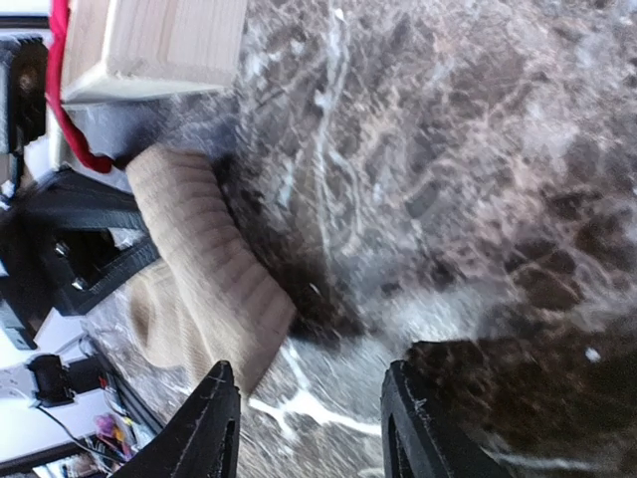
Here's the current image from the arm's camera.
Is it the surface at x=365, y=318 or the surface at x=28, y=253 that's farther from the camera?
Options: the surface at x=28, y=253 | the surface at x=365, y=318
the surface at x=28, y=253

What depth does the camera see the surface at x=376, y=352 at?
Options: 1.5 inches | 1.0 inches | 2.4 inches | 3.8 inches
3.8 inches

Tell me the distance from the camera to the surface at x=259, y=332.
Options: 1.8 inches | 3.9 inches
3.9 inches

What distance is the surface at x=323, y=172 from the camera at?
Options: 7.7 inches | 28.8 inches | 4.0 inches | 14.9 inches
4.0 inches

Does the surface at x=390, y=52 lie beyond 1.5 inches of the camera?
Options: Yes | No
Yes

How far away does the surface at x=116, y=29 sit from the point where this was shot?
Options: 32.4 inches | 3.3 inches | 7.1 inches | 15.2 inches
3.3 inches

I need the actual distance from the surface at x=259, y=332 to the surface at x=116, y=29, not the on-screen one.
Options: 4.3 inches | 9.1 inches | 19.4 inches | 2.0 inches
4.3 inches

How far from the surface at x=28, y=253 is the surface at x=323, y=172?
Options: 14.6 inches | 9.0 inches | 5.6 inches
5.6 inches

